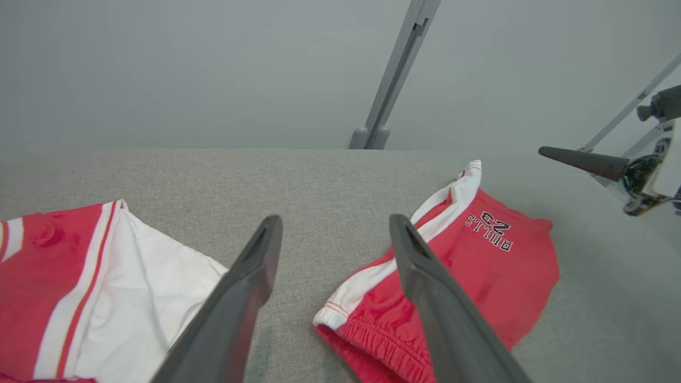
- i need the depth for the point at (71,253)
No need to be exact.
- Depth: 8 in.
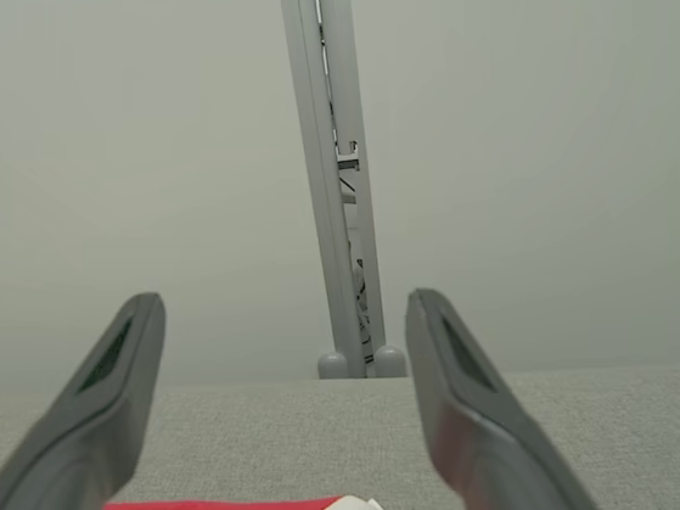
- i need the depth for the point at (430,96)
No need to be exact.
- Depth: 26 in.
